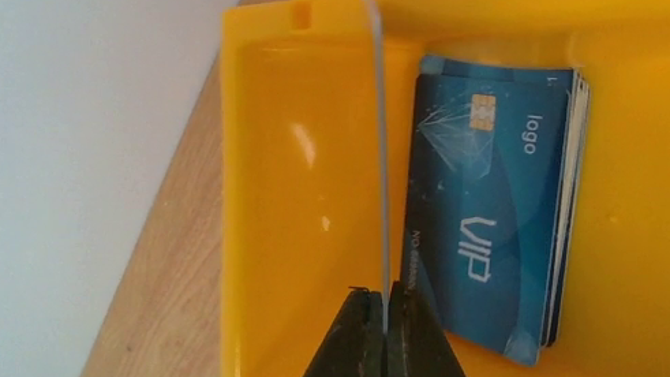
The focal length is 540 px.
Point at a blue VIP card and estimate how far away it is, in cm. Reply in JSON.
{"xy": [487, 231], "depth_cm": 16.7}
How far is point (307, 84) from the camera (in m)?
0.16
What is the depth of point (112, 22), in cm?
23.8
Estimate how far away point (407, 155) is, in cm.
18.9
